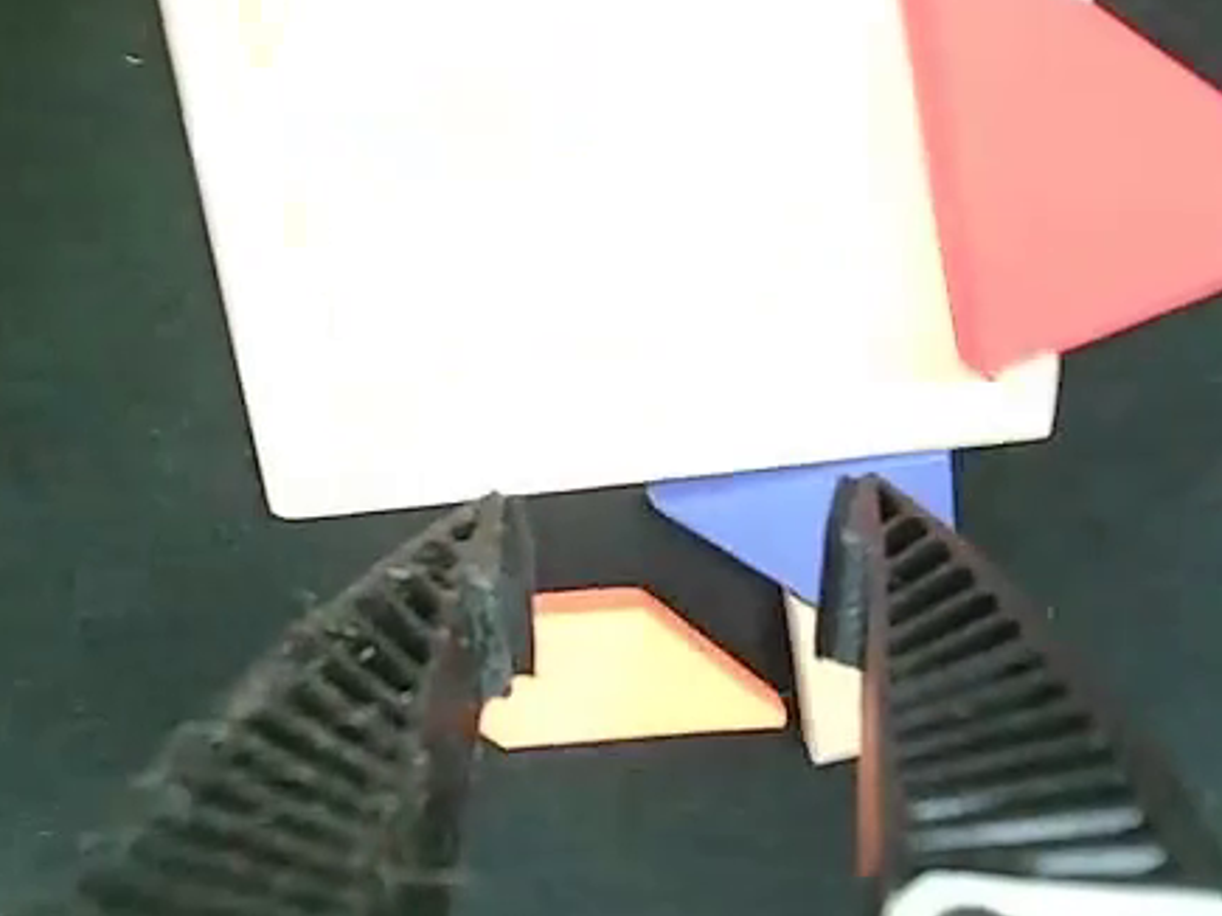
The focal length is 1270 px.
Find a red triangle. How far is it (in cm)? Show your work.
Location: (1096, 184)
Edge pixels: (956, 327), (1152, 45)
Apparent size = √((1152 - 956)² + (327 - 45)²) = 343 px
Physical size ≈ 4.9 cm
Distance = focal length · physical size / apparent size = 1270 · 4.9 / 343 = 18.1 cm
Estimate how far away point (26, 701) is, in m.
0.21
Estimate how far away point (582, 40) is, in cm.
17.9
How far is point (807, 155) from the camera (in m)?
0.19
